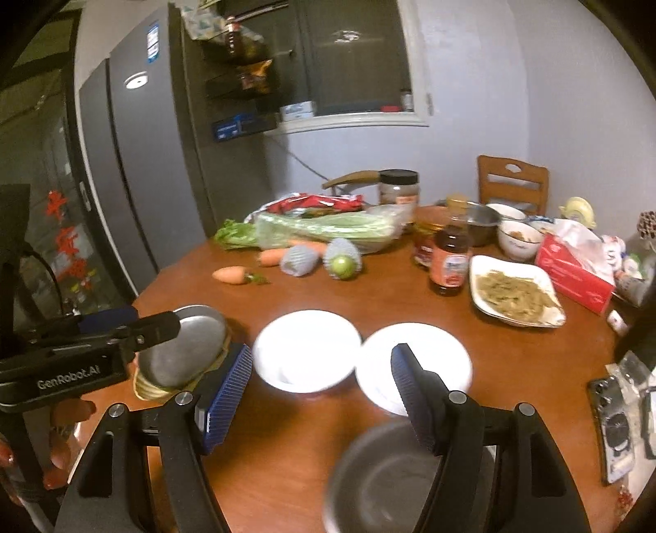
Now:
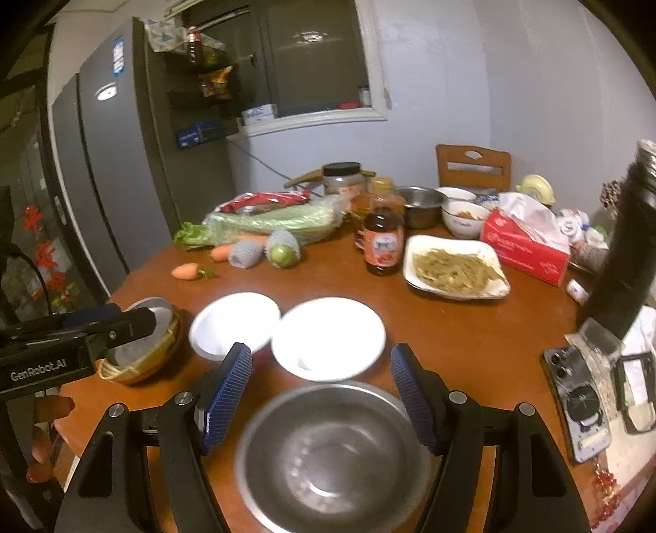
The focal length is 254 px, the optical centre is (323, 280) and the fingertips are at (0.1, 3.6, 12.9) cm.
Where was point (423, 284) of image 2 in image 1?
[490, 309]
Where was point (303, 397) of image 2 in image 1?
[393, 432]
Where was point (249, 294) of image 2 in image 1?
[320, 313]
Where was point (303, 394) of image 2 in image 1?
[394, 430]
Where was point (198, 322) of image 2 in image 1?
[261, 341]
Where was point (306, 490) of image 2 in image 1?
[378, 515]
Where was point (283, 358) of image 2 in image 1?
[371, 392]
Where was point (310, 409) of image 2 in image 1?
[393, 443]
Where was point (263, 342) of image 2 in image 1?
[346, 373]
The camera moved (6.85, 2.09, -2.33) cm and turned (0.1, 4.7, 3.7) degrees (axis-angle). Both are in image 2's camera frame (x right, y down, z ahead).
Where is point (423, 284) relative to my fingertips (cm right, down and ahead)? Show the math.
Same point in image 1: (490, 309)
Lens distortion: too large to triangulate
Depth ≈ 32.1 cm
Right of the camera ≈ 13.4 cm
Down from the camera ≈ 0.6 cm
Offset = (right, down, depth) - fingertips = (13.4, 0.6, 32.1) - (0.1, 3.6, 12.9) = (13.3, -3.0, 19.2) cm
Would the fingertips close on that exact spot? no
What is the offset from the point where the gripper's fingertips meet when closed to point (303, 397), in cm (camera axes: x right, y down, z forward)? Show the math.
Same point in image 1: (393, 432)
Lens distortion: too large to triangulate
Depth ≈ 20.3 cm
Right of the camera ≈ -1.8 cm
Down from the camera ≈ 10.1 cm
Offset = (right, down, depth) - fingertips = (-1.8, 10.1, 20.3) - (0.1, 3.6, 12.9) = (-1.9, 6.5, 7.4) cm
Would the fingertips close on that exact spot? no
